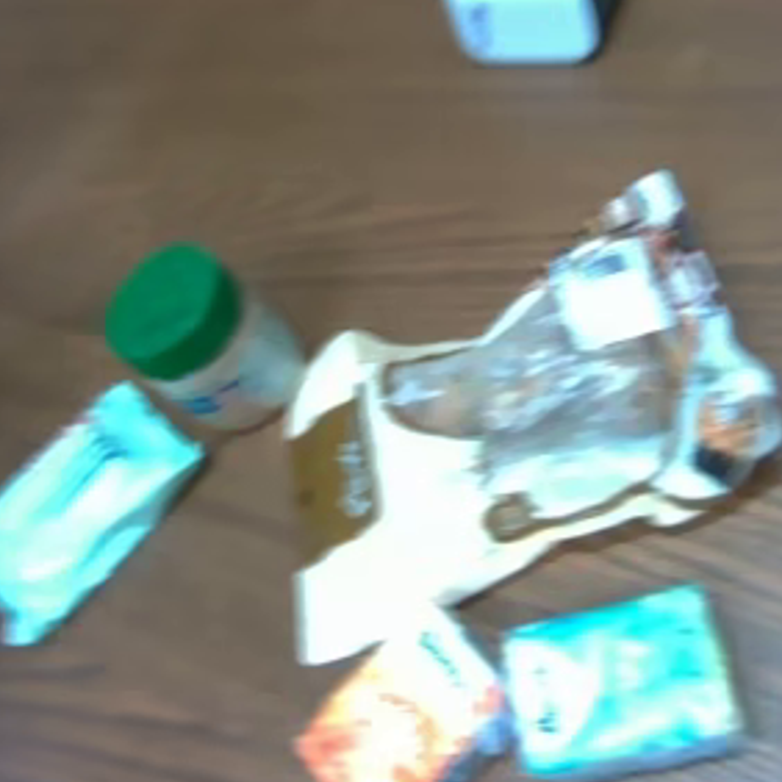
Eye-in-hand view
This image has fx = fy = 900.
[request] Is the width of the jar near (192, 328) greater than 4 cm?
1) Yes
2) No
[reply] 1
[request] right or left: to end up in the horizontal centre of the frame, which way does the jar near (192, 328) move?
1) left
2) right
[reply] 2
